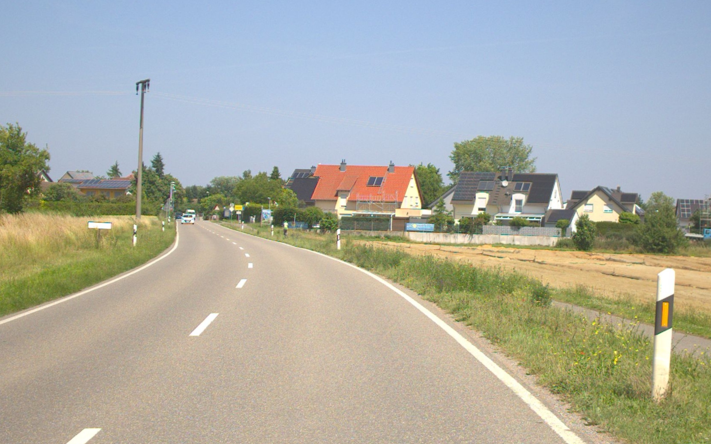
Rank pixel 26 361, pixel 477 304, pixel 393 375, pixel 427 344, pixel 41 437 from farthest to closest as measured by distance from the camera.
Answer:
pixel 477 304, pixel 427 344, pixel 26 361, pixel 393 375, pixel 41 437

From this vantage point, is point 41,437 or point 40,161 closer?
point 41,437

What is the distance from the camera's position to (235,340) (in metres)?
17.7

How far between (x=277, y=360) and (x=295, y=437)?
5.31m

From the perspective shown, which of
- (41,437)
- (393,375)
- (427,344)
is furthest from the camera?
(427,344)

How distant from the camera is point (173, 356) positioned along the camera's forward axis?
15816mm

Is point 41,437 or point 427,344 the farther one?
point 427,344

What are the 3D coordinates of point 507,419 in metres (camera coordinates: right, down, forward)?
(1.12, 1.45, 10.84)

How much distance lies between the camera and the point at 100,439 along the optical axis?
9.96 m

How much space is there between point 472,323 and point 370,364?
229 inches

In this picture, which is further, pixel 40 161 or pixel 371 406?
pixel 40 161

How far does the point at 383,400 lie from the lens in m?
12.0

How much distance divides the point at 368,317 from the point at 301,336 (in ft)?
11.5

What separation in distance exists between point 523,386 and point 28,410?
14.0 ft

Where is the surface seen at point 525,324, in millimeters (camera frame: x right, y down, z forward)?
(2168, 1299, 18796)

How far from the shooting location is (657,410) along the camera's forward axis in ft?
35.1

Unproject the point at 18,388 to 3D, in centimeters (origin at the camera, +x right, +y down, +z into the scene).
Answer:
(-296, 146, 1291)

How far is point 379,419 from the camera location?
1087 cm

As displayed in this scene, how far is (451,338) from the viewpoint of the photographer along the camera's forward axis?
17928mm

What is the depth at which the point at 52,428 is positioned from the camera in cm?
1043

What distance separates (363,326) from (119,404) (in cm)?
821

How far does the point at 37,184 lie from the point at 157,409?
218 feet

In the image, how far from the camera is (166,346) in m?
17.0
